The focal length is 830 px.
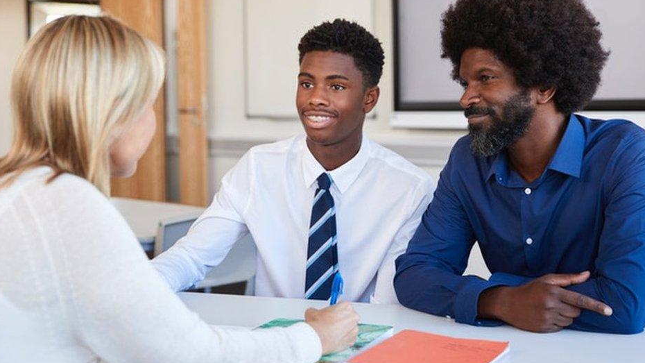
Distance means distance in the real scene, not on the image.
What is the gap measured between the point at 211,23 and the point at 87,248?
4.83m

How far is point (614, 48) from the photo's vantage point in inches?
151

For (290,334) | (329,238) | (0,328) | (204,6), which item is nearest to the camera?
(0,328)

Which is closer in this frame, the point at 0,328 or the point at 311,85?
the point at 0,328

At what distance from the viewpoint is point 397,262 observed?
188 centimetres

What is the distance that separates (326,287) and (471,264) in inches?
83.9

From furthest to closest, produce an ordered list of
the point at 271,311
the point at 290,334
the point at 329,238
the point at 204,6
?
1. the point at 204,6
2. the point at 329,238
3. the point at 271,311
4. the point at 290,334

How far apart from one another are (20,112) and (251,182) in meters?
1.13

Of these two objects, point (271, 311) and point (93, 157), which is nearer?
point (93, 157)

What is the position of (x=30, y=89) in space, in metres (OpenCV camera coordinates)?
(-0.40, -0.13, 1.12)

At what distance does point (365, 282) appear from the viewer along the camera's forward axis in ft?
6.97

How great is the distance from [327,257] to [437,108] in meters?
2.55

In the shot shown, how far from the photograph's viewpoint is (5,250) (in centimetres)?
105

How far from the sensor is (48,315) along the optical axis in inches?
42.2

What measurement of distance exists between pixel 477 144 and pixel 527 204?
0.18 meters

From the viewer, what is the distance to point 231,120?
5.70 m

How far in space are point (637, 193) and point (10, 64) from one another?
29.0 ft

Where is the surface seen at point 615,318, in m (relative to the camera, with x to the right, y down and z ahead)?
(0.53, 0.25, 1.50)

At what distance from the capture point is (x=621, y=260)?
1567mm

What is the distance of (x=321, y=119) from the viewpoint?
7.26ft

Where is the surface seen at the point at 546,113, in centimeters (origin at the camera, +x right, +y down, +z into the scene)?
(51, -16, 189)

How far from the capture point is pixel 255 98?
547 cm

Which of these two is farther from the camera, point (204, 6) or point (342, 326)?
point (204, 6)
